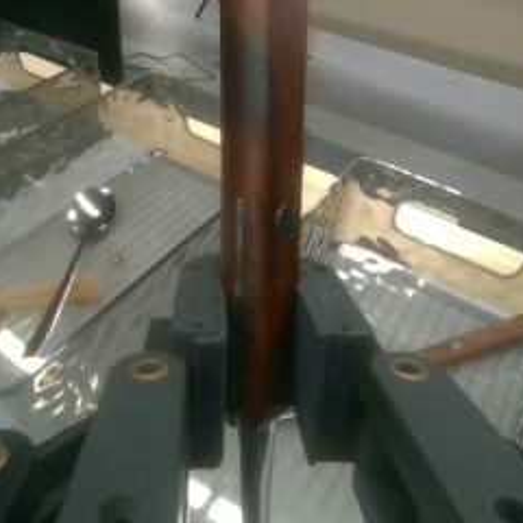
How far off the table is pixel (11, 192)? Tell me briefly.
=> Its height is 4 centimetres.
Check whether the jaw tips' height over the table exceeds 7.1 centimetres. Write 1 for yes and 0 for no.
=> 1
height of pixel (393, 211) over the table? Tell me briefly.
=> It's 5 centimetres up.
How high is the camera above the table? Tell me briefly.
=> The camera is at 25 centimetres.
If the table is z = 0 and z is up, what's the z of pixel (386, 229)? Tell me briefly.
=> Its height is 3 centimetres.
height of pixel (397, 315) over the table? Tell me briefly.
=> Its height is 0 centimetres.
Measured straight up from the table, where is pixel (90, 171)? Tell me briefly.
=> Its height is 2 centimetres.
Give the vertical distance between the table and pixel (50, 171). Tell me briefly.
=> Its height is 4 centimetres.
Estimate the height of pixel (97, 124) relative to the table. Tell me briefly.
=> It's 6 centimetres up.
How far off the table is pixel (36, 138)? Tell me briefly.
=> Its height is 7 centimetres.
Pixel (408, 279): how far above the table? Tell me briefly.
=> It's 0 centimetres up.
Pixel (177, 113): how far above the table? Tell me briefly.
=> It's 4 centimetres up.
